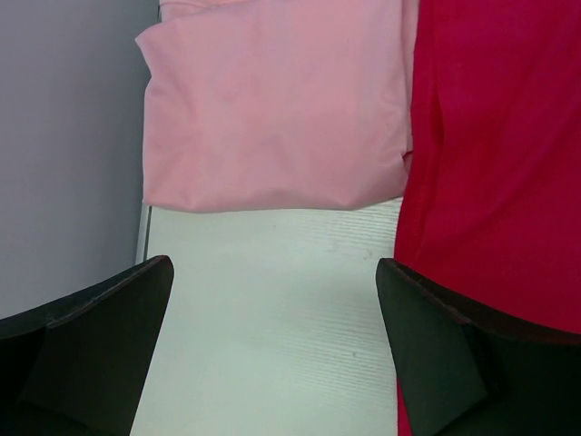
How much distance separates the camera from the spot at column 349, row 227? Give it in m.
0.301 m
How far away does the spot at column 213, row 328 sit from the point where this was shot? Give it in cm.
34.3 cm
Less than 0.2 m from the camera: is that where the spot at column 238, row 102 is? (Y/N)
N
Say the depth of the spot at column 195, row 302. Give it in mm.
352 mm
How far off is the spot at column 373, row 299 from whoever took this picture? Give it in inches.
11.4 in
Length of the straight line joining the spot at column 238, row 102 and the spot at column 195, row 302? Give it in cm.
19.7 cm
